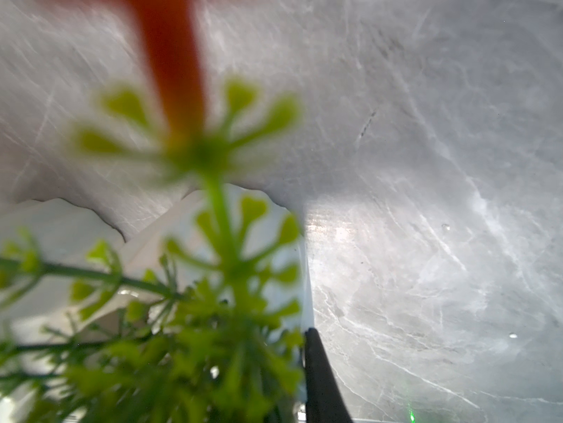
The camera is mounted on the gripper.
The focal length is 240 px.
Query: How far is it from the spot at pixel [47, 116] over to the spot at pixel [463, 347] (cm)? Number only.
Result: 31.4
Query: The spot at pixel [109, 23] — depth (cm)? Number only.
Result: 12.1
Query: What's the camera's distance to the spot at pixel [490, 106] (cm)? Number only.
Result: 11.6
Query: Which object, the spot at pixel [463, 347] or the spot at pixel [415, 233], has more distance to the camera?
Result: spot at pixel [463, 347]
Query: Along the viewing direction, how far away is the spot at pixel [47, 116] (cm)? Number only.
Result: 14.1
